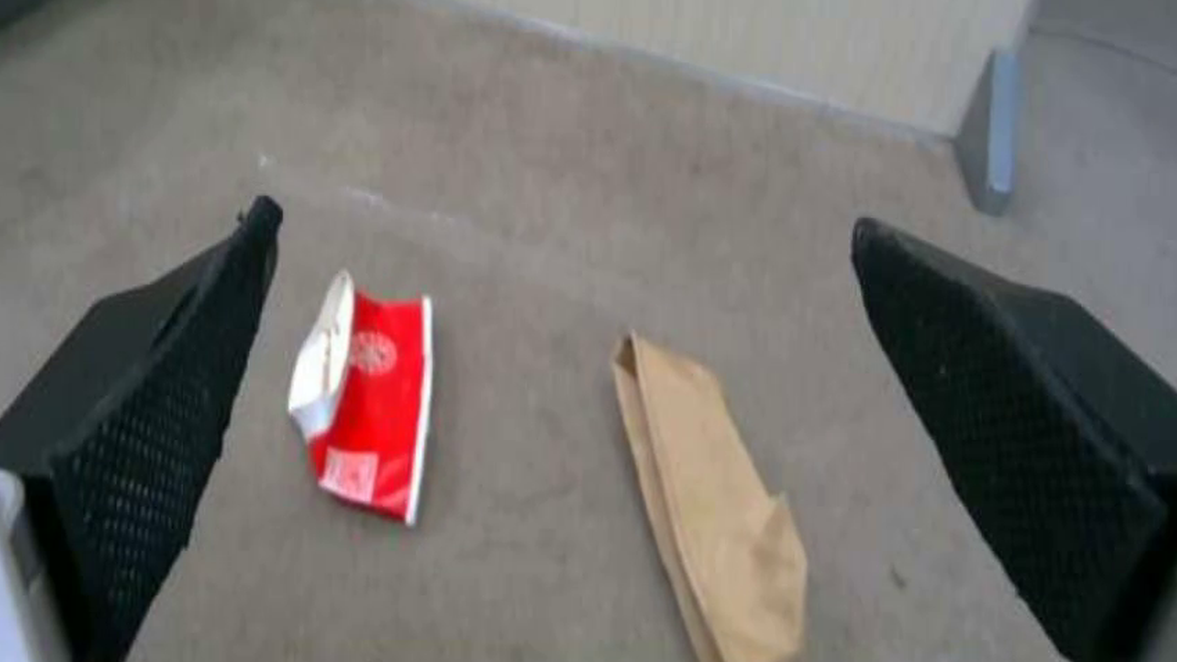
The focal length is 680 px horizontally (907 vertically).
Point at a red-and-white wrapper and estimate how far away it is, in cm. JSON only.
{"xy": [363, 399], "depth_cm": 50.1}
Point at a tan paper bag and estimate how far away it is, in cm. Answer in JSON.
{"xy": [709, 508], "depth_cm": 44.7}
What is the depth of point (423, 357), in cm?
53.7
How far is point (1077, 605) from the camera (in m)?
0.077
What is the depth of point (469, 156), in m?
0.774
